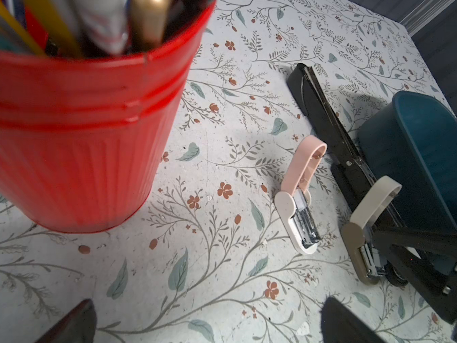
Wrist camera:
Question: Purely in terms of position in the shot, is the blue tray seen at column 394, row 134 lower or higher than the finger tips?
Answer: Higher.

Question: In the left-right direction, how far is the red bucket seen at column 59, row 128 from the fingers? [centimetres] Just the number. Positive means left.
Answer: +3.6

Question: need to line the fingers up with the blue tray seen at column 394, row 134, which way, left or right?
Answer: right

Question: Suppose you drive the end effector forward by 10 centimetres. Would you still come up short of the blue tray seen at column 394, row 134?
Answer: Yes.

